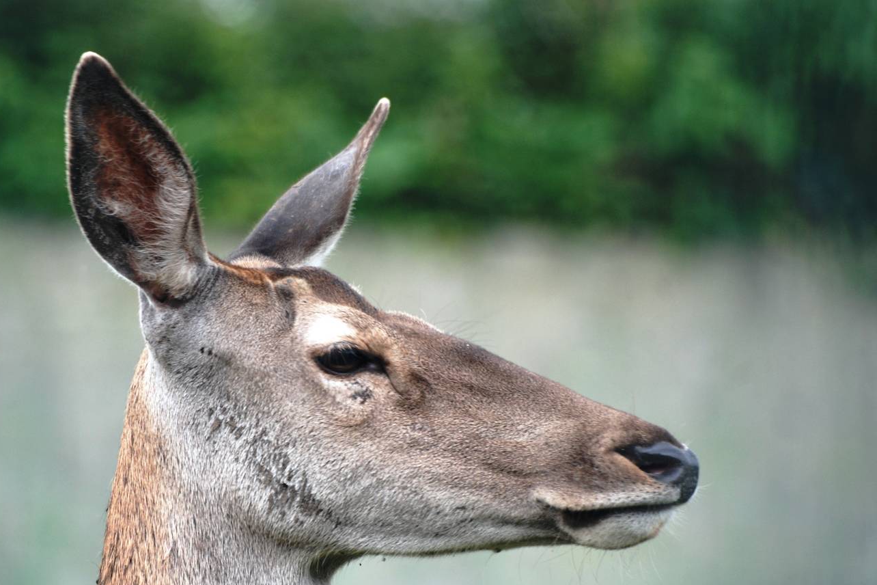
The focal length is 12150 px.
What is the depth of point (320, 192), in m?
7.685
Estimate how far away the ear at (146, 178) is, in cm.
751.0
